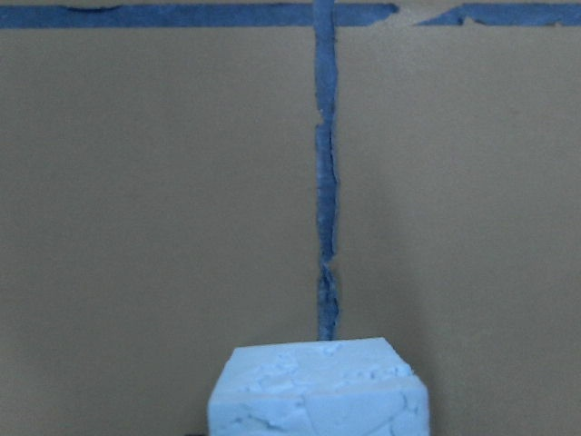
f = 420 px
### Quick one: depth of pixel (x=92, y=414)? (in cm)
17.3 cm

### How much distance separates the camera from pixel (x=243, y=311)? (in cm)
17.6 cm

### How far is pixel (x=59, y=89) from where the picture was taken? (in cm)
17.7 cm

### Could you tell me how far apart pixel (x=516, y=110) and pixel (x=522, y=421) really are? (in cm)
13.3 cm

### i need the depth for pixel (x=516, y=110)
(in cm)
18.2 cm

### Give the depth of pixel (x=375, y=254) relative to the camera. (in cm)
17.8 cm

